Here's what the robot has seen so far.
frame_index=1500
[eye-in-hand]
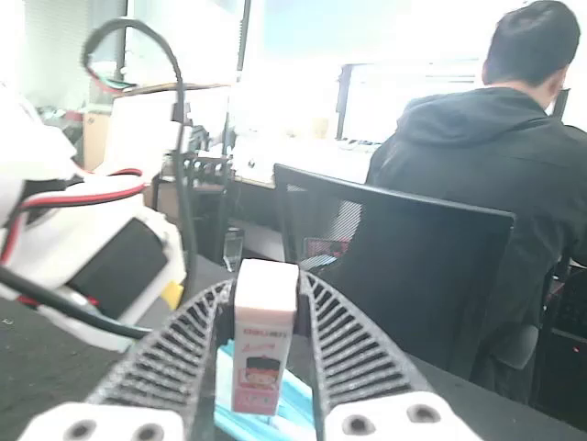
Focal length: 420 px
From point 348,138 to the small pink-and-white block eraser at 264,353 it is 243 cm.
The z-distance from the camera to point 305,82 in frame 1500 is 265 cm.
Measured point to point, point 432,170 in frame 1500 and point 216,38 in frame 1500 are 263 cm apart.
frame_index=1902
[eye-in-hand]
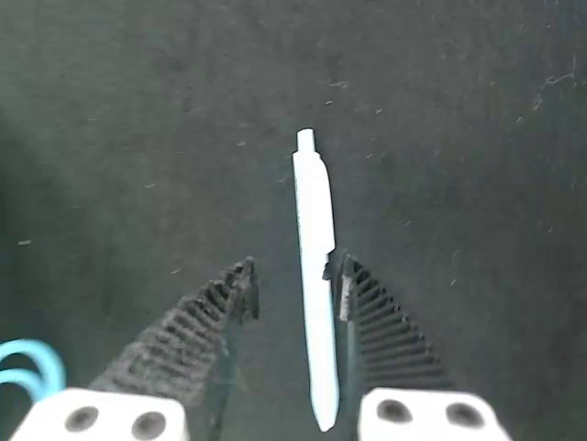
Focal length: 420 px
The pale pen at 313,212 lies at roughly 20 cm from the camera.
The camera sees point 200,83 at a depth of 20 cm.
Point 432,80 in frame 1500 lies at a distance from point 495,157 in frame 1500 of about 160 cm.
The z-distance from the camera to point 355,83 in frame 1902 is 20 cm.
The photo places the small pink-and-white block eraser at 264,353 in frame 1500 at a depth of 13 cm.
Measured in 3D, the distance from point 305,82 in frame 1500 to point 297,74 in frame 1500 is 9 cm.
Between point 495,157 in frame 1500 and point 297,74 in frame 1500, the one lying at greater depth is point 297,74 in frame 1500.
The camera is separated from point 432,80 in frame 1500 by 215 cm.
